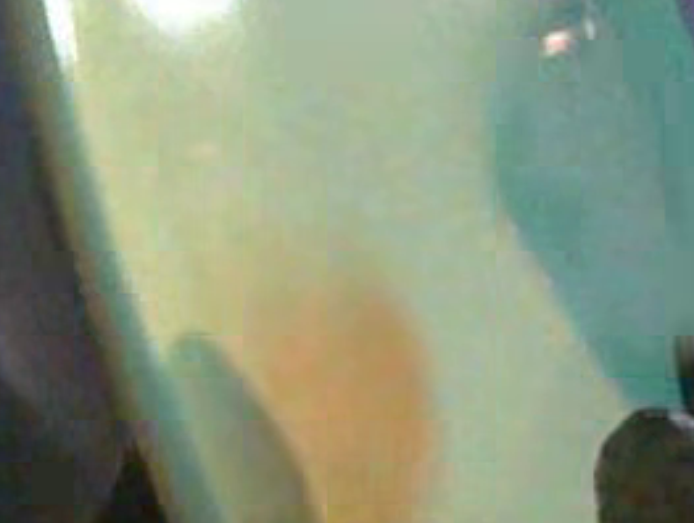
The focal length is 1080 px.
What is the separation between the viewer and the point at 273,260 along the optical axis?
0.117 meters

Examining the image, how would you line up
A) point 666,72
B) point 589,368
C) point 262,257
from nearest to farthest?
point 262,257 < point 589,368 < point 666,72

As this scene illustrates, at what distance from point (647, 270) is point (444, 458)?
3.75 inches

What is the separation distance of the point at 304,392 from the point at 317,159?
33 mm

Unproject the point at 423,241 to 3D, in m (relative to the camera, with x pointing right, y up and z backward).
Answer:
(0.011, 0.002, -0.153)

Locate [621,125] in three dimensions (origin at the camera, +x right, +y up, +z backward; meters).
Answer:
(0.055, 0.027, -0.223)

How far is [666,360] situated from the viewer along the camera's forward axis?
20.9cm

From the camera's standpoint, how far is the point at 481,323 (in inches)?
6.26

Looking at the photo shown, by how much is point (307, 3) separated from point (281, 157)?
2.6cm

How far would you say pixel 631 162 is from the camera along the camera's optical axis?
0.223 m

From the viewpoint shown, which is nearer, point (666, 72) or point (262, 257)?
point (262, 257)

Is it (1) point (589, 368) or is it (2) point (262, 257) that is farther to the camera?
(1) point (589, 368)

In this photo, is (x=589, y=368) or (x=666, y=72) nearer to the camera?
(x=589, y=368)

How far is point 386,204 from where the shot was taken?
147 mm

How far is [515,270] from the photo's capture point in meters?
0.175

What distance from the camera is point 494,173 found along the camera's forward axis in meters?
0.180

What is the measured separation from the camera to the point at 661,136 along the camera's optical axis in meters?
0.233

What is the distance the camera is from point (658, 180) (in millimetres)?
227

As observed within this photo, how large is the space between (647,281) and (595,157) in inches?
1.04

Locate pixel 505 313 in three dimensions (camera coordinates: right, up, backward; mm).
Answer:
(24, -8, -167)

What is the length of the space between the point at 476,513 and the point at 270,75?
60mm

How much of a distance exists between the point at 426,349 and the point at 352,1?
5.0 centimetres

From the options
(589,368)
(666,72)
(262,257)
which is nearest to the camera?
(262,257)
